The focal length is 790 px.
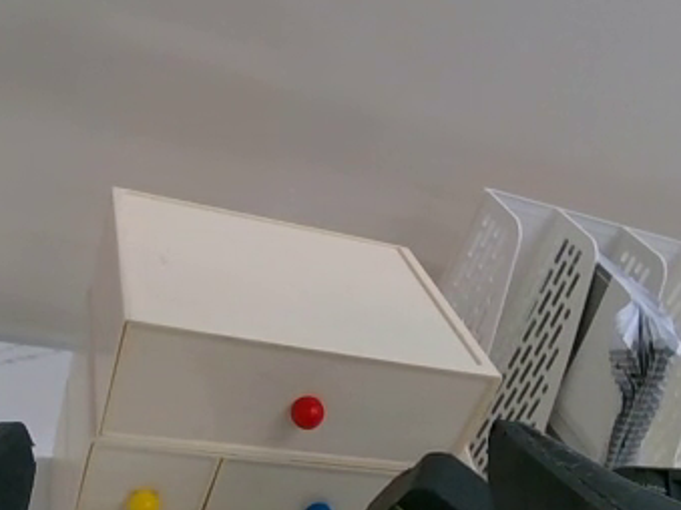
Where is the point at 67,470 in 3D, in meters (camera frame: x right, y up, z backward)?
(-0.181, -0.142, -0.497)

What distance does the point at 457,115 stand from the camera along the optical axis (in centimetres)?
79.1

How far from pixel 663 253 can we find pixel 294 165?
383mm

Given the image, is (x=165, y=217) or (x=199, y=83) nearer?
(x=165, y=217)

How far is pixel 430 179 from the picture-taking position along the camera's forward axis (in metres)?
0.81

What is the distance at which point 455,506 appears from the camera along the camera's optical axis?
1.131ft

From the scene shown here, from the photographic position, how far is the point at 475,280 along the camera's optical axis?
734 mm

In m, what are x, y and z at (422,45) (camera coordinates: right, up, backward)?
(0.073, 0.188, -0.749)

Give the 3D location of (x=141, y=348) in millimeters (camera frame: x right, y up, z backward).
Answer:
(-102, -48, -395)

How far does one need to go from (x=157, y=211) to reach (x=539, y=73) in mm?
441

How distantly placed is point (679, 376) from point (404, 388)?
45.8cm

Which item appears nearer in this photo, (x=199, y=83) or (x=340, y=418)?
(x=340, y=418)

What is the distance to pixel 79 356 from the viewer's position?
20.83 inches

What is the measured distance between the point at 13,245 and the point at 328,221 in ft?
1.00

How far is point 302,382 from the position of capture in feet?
1.42

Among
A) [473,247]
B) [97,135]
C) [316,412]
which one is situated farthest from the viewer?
[473,247]

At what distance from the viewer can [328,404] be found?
0.45m

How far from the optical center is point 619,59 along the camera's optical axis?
81.5 centimetres

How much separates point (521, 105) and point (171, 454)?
52.8 cm

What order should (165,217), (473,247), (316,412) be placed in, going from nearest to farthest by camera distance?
(316,412) → (165,217) → (473,247)

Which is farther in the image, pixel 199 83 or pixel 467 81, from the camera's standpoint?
pixel 467 81

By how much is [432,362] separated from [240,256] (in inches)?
5.48

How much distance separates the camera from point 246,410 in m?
0.43
